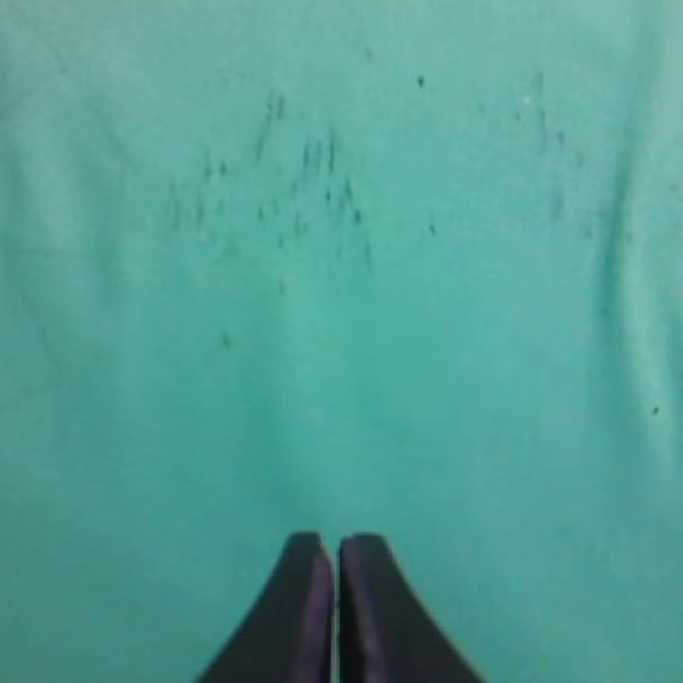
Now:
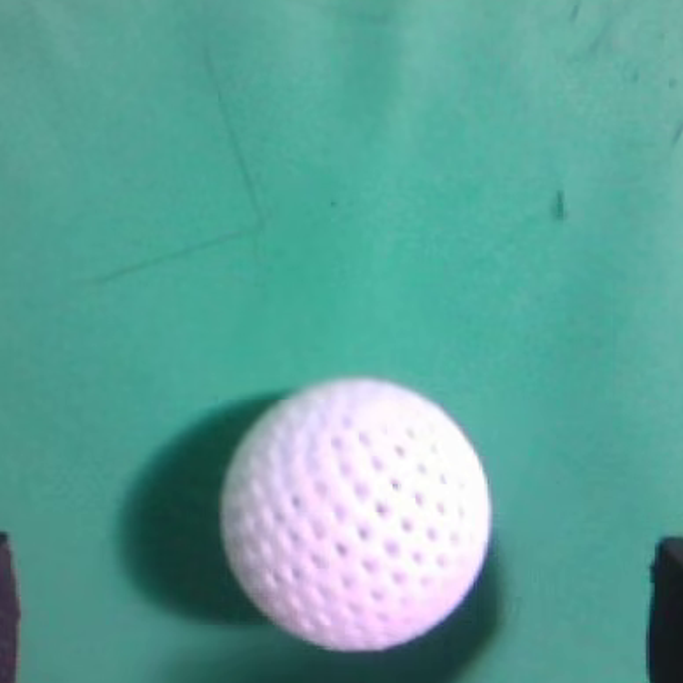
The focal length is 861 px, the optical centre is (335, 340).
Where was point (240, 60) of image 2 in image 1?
[38, 291]
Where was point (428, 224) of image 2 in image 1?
[152, 361]
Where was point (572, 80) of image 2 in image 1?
[219, 271]
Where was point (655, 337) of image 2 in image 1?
[296, 405]
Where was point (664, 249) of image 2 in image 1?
[290, 353]
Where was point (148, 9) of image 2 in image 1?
out of view
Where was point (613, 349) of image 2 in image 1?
[273, 417]
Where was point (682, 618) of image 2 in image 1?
on the gripper
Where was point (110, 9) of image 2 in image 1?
out of view
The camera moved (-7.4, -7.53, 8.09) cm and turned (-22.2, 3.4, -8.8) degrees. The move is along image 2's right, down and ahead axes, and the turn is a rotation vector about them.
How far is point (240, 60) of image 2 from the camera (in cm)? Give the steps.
Same point in image 1: (38, 291)
Lens distortion: small
Without the rotation = (38, 291) rotated by (22.2, -3.4, 8.8) degrees = (-19, -133)
Disparity in x = -19 - 240 = -259 px
Pixels from centre = -19 - 335 = -354 px
Depth = (focal length * move right - pixels from centre * move ahead) / disparity = (861 * (-7.4) - (-354) * 8.09) / (-259) = (-6371.4 - (-2863.86)) / (-259) = -3507.54 / (-259) = 13.5 cm
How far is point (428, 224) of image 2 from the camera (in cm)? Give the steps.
Same point in image 1: (152, 361)
Lens distortion: small
Without the rotation = (152, 361) rotated by (22.2, -3.4, 8.8) degrees = (107, -25)
Disparity in x = 107 - 428 = -321 px
Pixels from centre = 107 - 335 = -228 px
Depth = (focal length * move right - pixels from centre * move ahead) / disparity = (861 * (-7.4) - (-228) * 8.09) / (-321) = (-6371.4 - (-1844.52)) / (-321) = -4526.88 / (-321) = 14.1 cm
